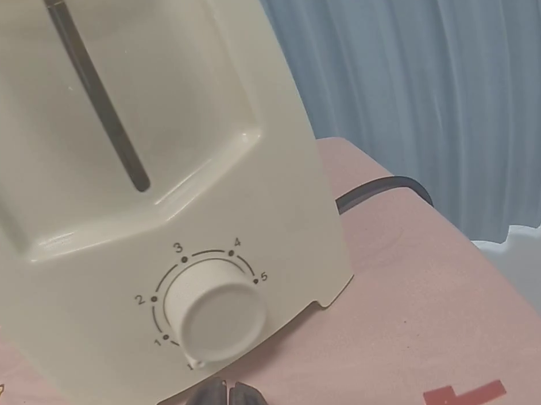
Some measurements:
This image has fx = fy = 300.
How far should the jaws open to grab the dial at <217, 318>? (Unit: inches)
About 1.1 inches

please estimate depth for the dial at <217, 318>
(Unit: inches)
About 3.3 inches

